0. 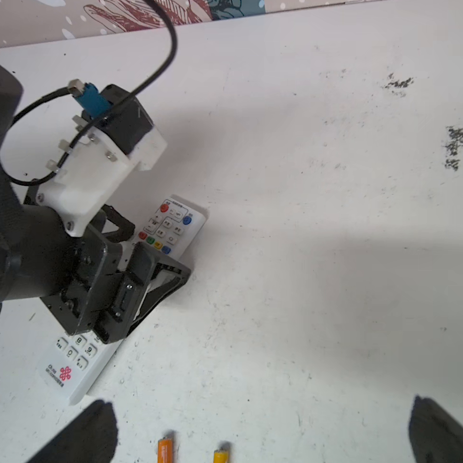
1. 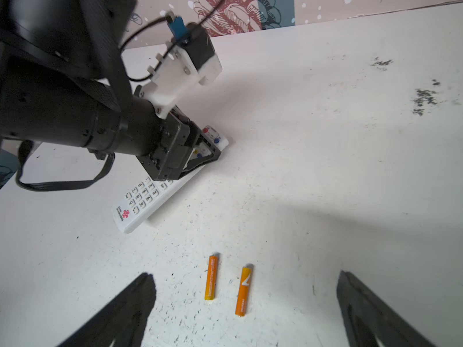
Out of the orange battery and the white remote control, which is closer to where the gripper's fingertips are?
the orange battery
